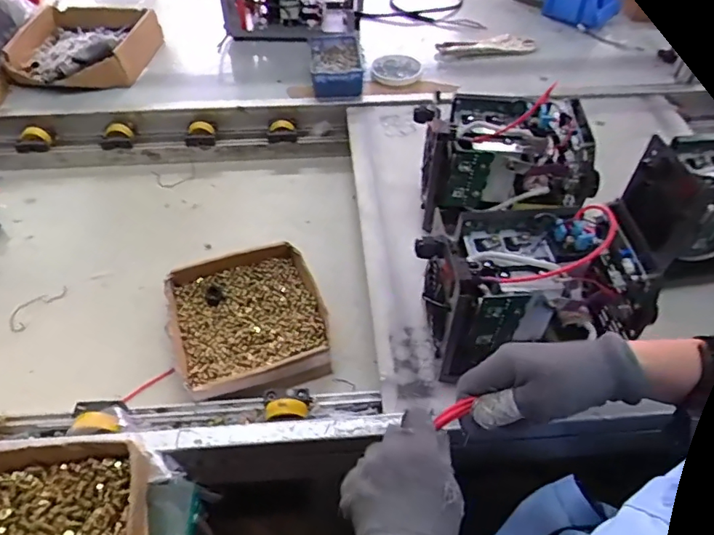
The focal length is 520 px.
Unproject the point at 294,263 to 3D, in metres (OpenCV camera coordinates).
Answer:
(-0.093, -0.006, 0.762)

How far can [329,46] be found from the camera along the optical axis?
3.321ft

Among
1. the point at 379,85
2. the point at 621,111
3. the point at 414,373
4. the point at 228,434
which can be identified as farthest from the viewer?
the point at 379,85

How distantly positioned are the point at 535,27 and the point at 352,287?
68.2 centimetres

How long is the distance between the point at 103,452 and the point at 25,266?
18.23 inches

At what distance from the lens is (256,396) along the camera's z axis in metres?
0.615

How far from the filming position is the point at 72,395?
2.251 feet

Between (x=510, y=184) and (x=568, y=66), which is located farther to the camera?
(x=568, y=66)

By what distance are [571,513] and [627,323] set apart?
8.71 inches

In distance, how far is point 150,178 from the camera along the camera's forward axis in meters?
0.941

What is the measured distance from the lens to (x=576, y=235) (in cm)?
51.3

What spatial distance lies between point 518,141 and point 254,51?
28.30 inches

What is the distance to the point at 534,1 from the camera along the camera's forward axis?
1087 millimetres

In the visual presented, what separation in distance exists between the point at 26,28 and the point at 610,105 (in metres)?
1.123

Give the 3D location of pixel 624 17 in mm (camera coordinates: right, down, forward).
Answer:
(540, -503, 1041)

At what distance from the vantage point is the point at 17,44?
1.011 m

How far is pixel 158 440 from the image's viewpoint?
530mm

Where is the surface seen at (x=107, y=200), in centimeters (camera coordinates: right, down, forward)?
(-43.4, -11.6, 90.0)

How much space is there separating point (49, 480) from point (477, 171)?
1.876 feet

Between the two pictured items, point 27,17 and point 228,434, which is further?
point 27,17

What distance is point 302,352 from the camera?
63.5 centimetres

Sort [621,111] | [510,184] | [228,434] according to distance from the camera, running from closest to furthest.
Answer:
1. [228,434]
2. [510,184]
3. [621,111]
